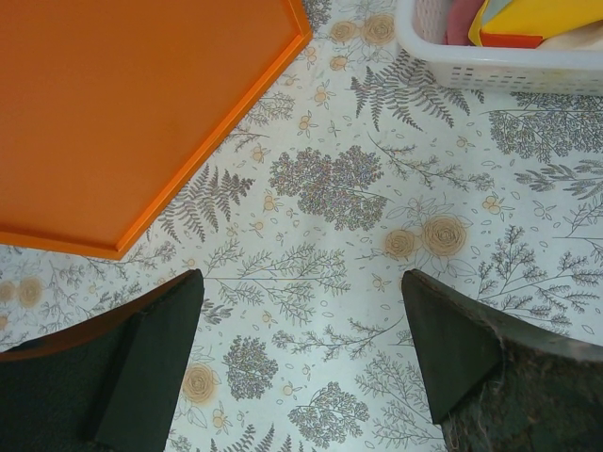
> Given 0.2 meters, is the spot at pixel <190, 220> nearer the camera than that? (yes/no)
No.
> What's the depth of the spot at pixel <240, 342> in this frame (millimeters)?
377
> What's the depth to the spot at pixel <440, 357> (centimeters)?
11.0
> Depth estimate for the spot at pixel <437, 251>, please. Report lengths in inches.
13.5
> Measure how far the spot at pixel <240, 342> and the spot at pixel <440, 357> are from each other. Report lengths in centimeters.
29.7
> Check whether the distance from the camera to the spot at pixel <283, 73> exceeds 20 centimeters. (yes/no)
Yes.
